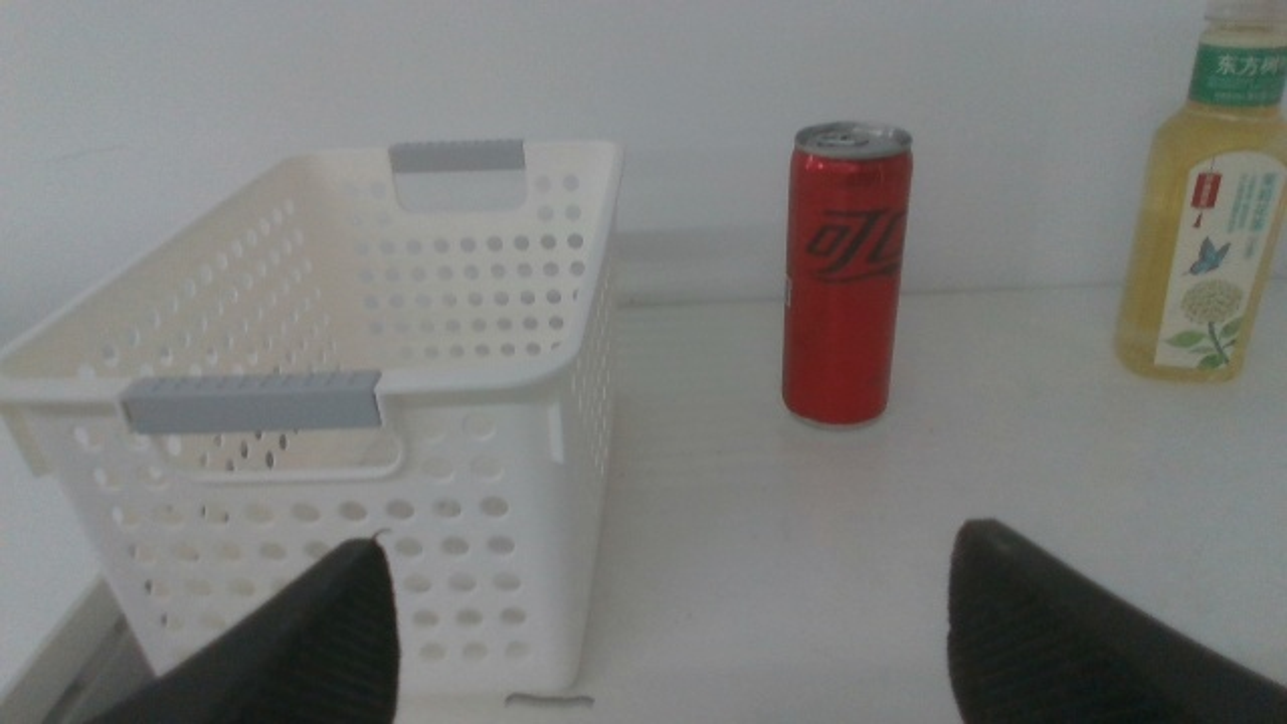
A grasp on the slim red soda can requires a jaw opening of about 5.4 cm.
Measured in 3D, the distance from the white perforated dustbin @ (483,403) to the yellow tea bottle @ (1207,202) is 39.2 cm.
From the viewpoint of this photo, the white perforated dustbin is 24.9 cm away.
Tip to tip, the slim red soda can measures about 15.1 cm.
